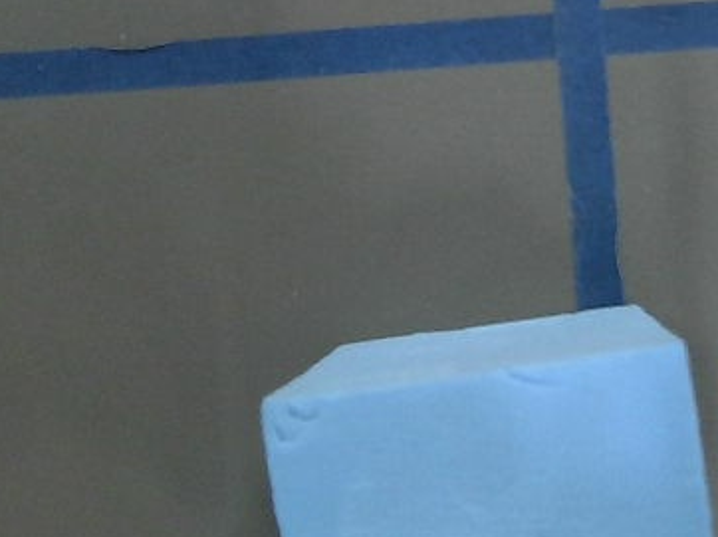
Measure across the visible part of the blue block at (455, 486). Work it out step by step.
Real size: about 6.0 cm
Endpoints: (276, 511), (701, 454)
Size in pixels = sqrt((701 - 276)^2 + (511 - 454)^2) = 429 px
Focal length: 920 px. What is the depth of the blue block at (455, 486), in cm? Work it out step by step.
Depth = focal length * real size / size in pixels = 920 * 6.0 / 429 = 12.9 cm
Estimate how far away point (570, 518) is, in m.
0.129
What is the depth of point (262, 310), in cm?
19.3
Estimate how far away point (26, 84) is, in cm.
19.9
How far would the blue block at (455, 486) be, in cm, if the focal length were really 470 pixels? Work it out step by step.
Depth = focal length * real size / size in pixels = 470 * 6.0 / 429 = 6.6 cm
